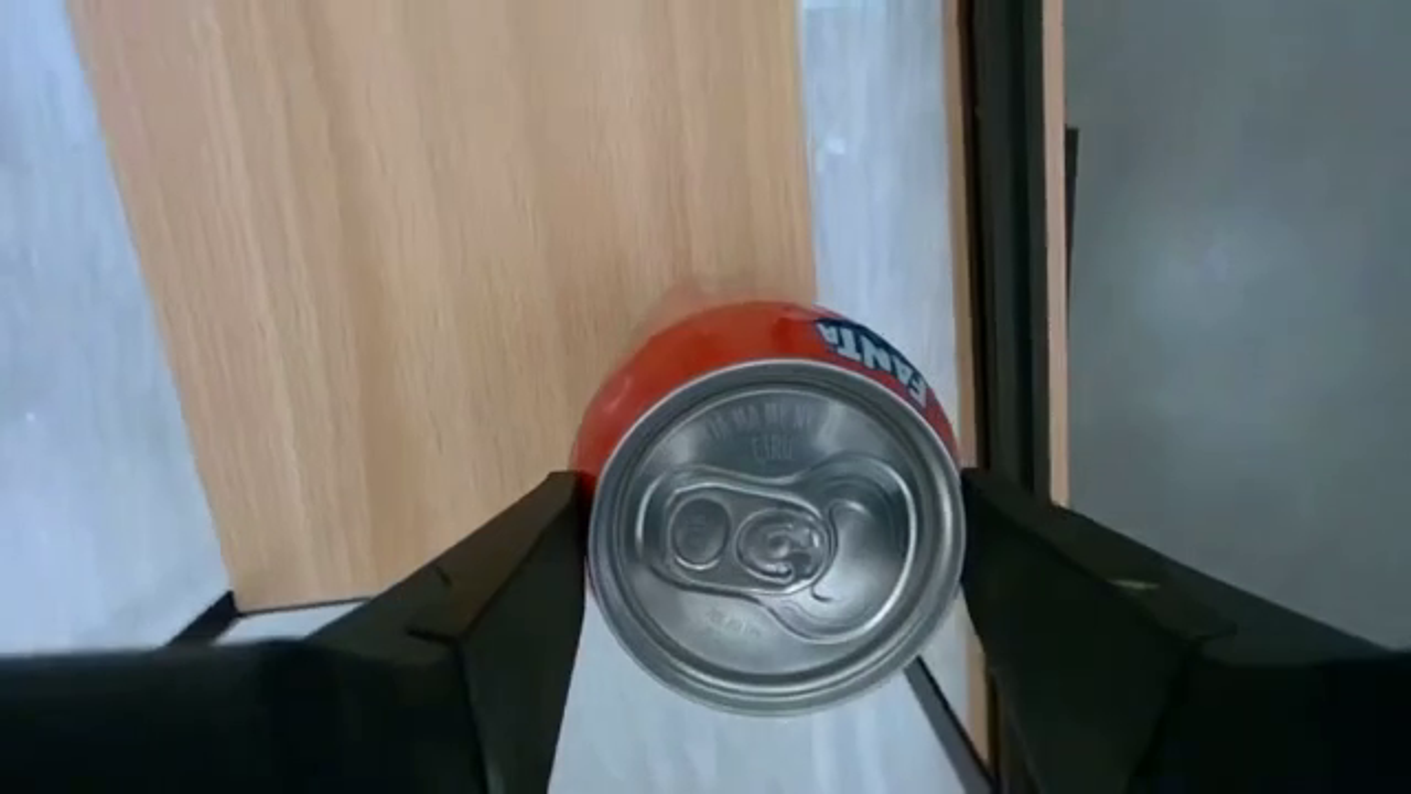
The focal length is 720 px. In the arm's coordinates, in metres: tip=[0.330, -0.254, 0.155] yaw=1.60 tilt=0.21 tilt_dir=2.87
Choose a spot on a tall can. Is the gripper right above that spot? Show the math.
Tall can: at (766, 444)
Going straight down, the gripper lands at: (774, 518)
Offset right in the picture ≈ -0.004 m
Offset up in the picture ≈ 0.013 m
Picture right, in the arm's axes = (cos(yaw), sin(yaw)) = (cos(1.60), sin(1.60)) = (-0.029, 1.000)
Picture up, in the arm's axes = (-sin(yaw), cos(yaw)) = (-1.000, -0.029)
Move = offset right × picture right + offset up × picture up = -0.004 × (-0.029, 1.000) + 0.013 × (-1.000, -0.029) = (-0.013, -0.004) m
Target = tip + move = (0.330, -0.254) + (-0.013, -0.004) = (0.317, -0.258) m
Distance to move = √((-0.013)² + (-0.004)²) = 0.014 m
Lined up (within 0.02 m)? 0.014 < 0.02, so yes
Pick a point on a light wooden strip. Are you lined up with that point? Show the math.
Light wooden strip: at (433, 177)
Going straight down, the gripper lands at: (774, 518)
Offset right in the picture ≈ -0.082 m
Offset up in the picture ≈ 0.065 m
Picture right, in the arm's axes = (cos(yaw), sin(yaw)) = (cos(1.60), sin(1.60)) = (-0.029, 1.000)
Picture up, in the arm's axes = (-sin(yaw), cos(yaw)) = (-1.000, -0.029)
Move = offset right × picture right + offset up × picture up = -0.082 × (-0.029, 1.000) + 0.065 × (-1.000, -0.029) = (-0.063, -0.084) m
Target = tip + move = (0.330, -0.254) + (-0.063, -0.084) = (0.267, -0.338) m
Distance to move = √((-0.063)² + (-0.084)²) = 0.105 m
Lined up (within 0.02 m)? 0.105 ≥ 0.02, so no
